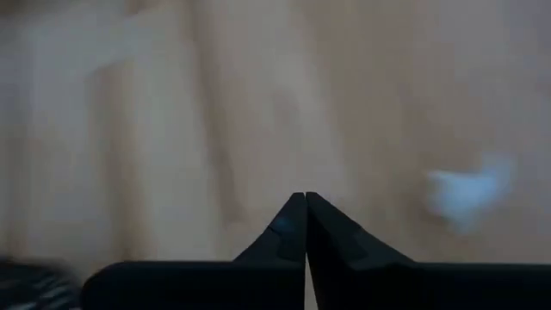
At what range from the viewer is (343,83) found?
0.455 ft

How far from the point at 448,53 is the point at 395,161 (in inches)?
2.20

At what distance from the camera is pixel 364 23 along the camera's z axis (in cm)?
14.3

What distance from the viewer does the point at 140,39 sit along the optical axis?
18.3cm

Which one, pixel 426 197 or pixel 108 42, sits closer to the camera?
pixel 426 197

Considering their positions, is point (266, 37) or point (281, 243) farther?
point (266, 37)

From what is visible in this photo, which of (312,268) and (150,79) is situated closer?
(312,268)

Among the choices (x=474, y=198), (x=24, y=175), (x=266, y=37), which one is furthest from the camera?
(x=24, y=175)

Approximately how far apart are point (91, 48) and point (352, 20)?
17.4 cm

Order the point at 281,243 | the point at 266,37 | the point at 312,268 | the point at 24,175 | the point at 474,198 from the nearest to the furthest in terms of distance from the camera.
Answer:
the point at 281,243 → the point at 312,268 → the point at 474,198 → the point at 266,37 → the point at 24,175

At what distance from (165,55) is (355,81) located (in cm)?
11.6

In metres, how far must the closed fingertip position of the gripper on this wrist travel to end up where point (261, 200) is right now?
0.034

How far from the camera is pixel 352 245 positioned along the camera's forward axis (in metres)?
0.065

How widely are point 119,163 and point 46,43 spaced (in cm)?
12.5

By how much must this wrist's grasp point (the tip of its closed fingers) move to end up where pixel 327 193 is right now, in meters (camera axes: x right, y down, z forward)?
(0.013, -0.002, 0.021)

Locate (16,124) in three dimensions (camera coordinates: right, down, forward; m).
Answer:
(-0.184, -0.023, 0.197)

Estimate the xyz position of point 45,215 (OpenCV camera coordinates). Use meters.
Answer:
(-0.143, 0.036, 0.172)

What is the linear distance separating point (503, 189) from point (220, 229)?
12.4 centimetres

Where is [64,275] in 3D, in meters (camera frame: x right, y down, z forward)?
(-0.114, 0.064, 0.149)

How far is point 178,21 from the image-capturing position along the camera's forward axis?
0.177 meters

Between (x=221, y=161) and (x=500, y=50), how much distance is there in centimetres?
13.9

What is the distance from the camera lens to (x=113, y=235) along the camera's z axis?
0.156 meters

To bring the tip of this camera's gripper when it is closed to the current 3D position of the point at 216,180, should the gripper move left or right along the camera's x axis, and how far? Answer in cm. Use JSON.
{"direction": "left", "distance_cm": 4.2}

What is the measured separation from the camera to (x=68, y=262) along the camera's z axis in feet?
0.526

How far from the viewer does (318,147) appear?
135mm

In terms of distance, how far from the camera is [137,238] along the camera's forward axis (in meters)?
0.152

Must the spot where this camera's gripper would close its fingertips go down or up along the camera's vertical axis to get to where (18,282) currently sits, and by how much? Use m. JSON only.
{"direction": "down", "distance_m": 0.040}
